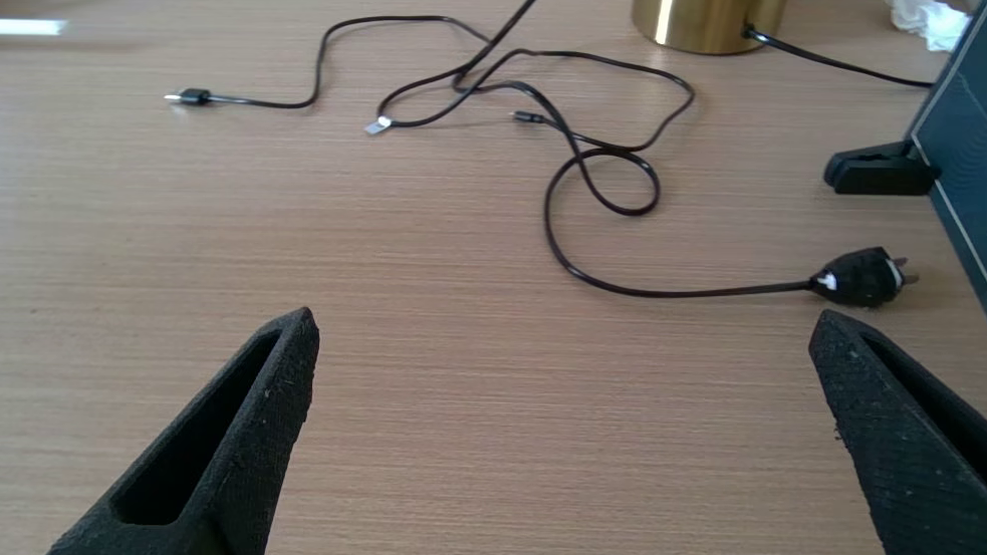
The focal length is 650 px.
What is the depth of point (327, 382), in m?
0.316
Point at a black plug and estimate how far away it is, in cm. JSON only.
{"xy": [861, 280], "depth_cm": 33.6}
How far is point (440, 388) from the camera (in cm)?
31.4
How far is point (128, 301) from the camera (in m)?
0.347
